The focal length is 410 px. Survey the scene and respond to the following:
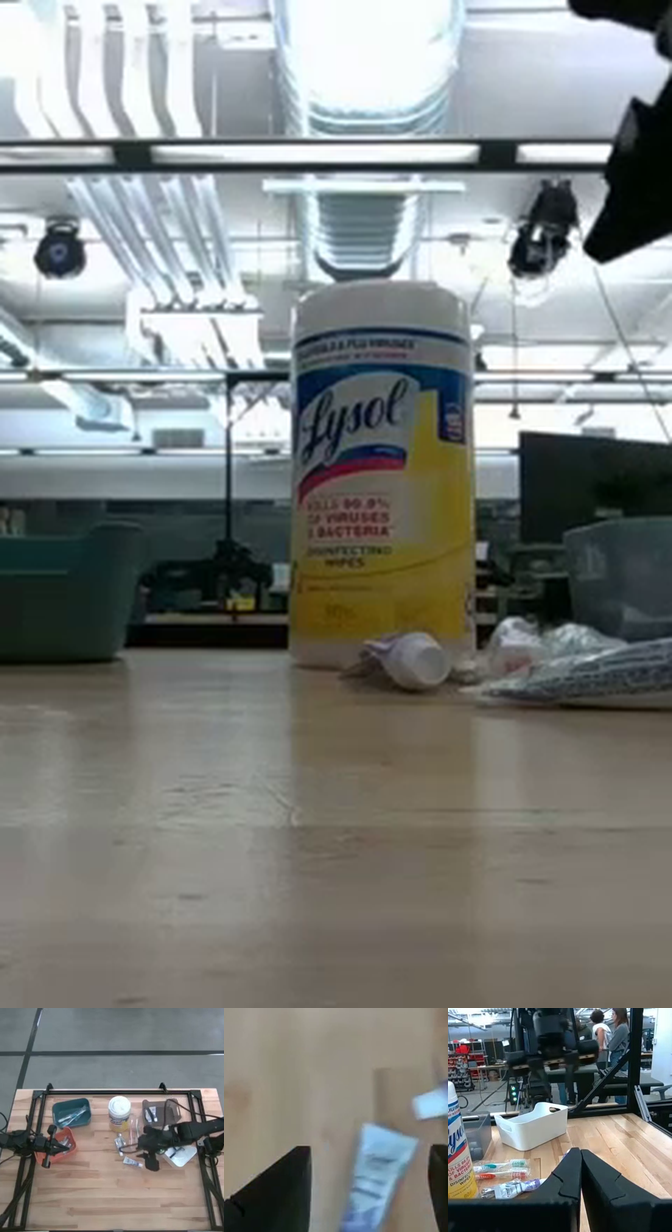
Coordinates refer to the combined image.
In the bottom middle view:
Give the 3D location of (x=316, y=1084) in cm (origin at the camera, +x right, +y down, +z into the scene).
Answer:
(-1.3, -2.5, 29.2)

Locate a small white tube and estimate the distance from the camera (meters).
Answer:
(368,1198), 0.262 meters

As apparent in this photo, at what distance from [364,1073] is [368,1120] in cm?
3.5

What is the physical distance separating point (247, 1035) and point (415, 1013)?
127 mm

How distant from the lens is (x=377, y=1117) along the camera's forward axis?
28.2cm

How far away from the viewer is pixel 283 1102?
0.29m

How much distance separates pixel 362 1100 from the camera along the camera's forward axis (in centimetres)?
28.6

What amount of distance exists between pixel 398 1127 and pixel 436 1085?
0.132 ft

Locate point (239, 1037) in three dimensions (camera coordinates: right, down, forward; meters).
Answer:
(-0.072, -0.062, 0.308)

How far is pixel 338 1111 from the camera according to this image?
0.28 metres

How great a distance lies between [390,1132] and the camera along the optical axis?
0.27 meters

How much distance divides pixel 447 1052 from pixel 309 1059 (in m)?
0.10

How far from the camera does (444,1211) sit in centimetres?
9.7

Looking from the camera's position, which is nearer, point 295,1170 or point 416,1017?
point 295,1170

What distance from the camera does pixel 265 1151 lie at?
28.2cm

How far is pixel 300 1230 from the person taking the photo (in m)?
0.09
